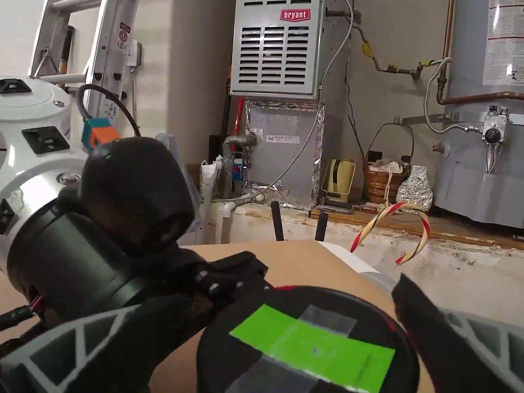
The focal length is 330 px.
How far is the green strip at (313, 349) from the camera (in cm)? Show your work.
Physical size ≈ 4.8 cm
Edges: (240, 324), (386, 375)
Size in pixels = √((386 - 240)² + (375 - 324)²) = 155 px
Distance = focal length × physical size / size in pixels = 330 × 4.8 / 155 = 10.2 cm
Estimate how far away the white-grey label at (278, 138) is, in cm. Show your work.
Physical size ≈ 15.5 cm
Edges: (265, 138), (299, 140)
Size in pixels = √((299 - 265)² + (140 - 138)²) = 34 px
Distance = focal length × physical size / size in pixels = 330 × 15.5 / 34 = 150.4 cm
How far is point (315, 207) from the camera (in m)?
1.44
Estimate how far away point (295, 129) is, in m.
1.43
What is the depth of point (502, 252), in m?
1.11
